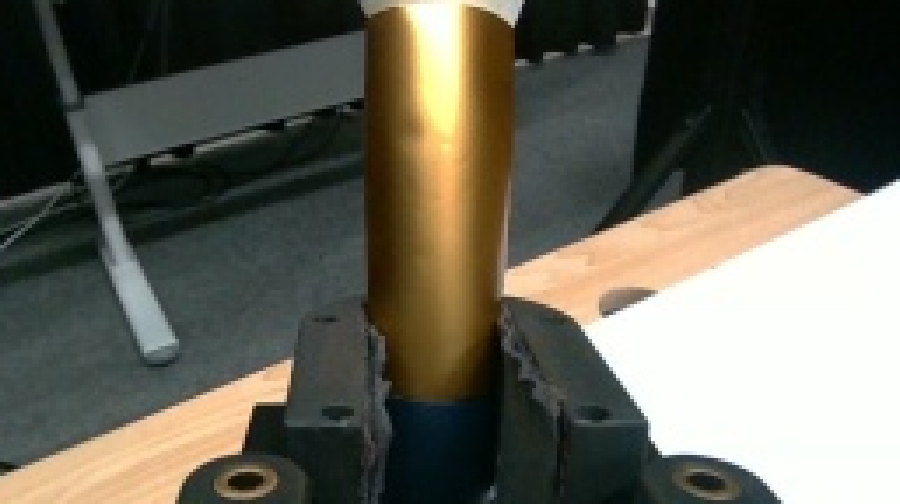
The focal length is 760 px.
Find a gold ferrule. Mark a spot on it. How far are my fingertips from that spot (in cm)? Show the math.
Where the fingertips would meet: pixel (425, 391), depth ≈ 11.4 cm
Gold ferrule: pixel (439, 43), depth ≈ 8.5 cm
Ahead = object depth - fingertip depth = 8.5 - 11.4 = -2.9 cm
Right of the fingertips ≈ -0.1 cm
Down from the fingertips ≈ -4.1 cm
Total distance = √(ahead² + right² + down²) = √((-2.9)² + (-0.1)² + (-4.1)²) = 5.0 cm
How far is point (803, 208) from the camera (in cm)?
57.6
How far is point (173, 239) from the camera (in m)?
1.859
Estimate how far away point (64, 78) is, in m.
1.430
